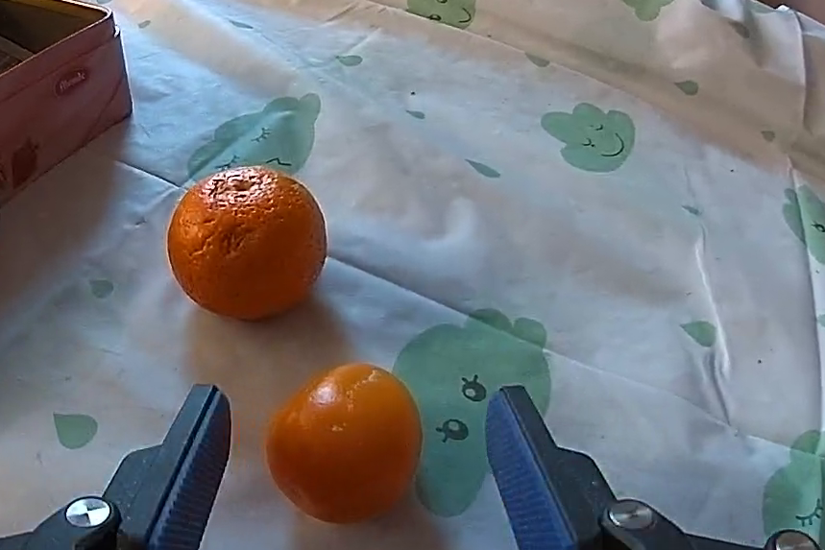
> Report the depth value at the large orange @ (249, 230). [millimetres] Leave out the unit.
152
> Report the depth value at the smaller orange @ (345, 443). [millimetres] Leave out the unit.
114
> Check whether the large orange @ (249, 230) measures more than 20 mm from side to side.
yes
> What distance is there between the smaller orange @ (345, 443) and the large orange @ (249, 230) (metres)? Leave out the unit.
0.063
